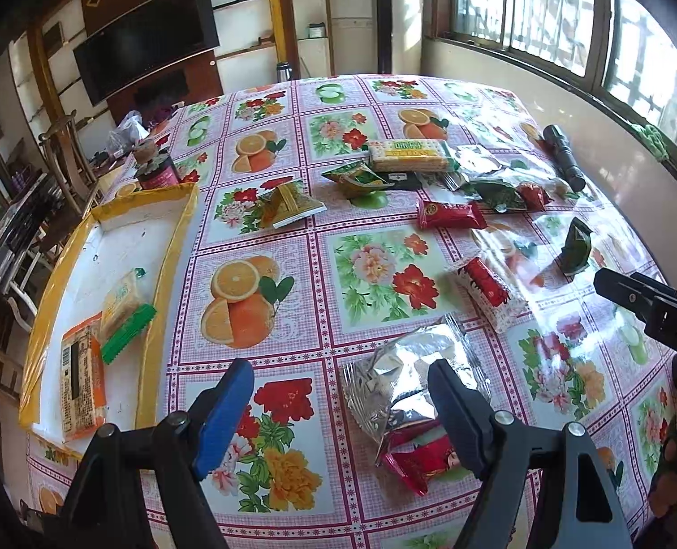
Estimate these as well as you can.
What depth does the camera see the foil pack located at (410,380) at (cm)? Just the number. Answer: 14.5
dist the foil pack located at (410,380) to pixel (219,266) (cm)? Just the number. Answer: 19.1
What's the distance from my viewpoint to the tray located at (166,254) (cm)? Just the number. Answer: 19.9
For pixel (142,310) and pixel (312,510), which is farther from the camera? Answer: pixel (142,310)
